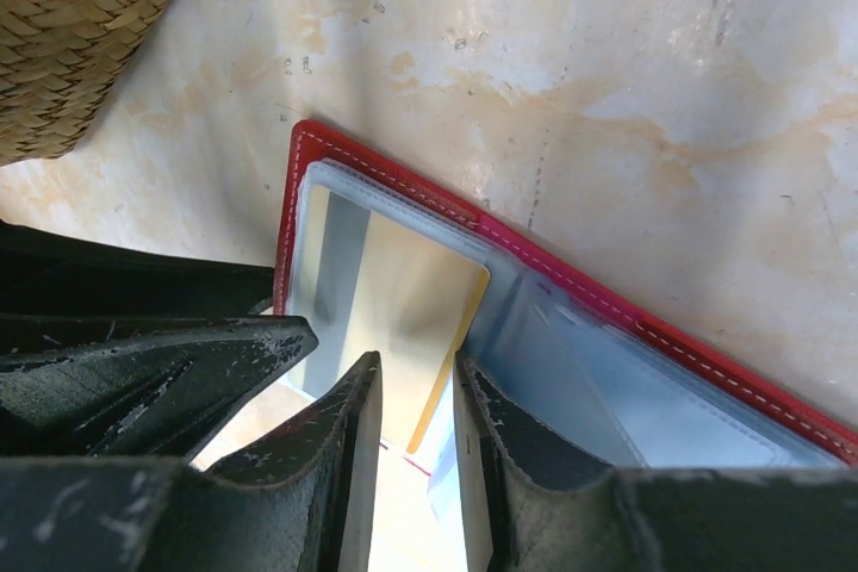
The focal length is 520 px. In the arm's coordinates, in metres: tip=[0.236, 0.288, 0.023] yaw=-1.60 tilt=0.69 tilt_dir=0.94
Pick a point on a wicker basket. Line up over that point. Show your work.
Wicker basket: pixel (25, 56)
Spot straight below the gripper: (425, 354)
Error right in the image ~ -0.104 m
Error up in the image ~ 0.078 m
Image right, in the arm's axes = (cos(yaw), sin(yaw)) = (cos(-1.60), sin(-1.60)) = (-0.029, -1.000)
Image up, in the arm's axes = (-sin(yaw), cos(yaw)) = (1.000, -0.029)
Move = error right * image right + error up * image up = -0.104 * (-0.029, -1.000) + 0.078 * (1.000, -0.029) = (0.081, 0.102) m
Target = tip + move = (0.236, 0.288) + (0.081, 0.102) = (0.317, 0.390) m
Length of the move = sqrt(0.081**2 + 0.102**2) = 0.130 m
Lined up already (within 0.02 m)? 0.130 >= 0.02, so no
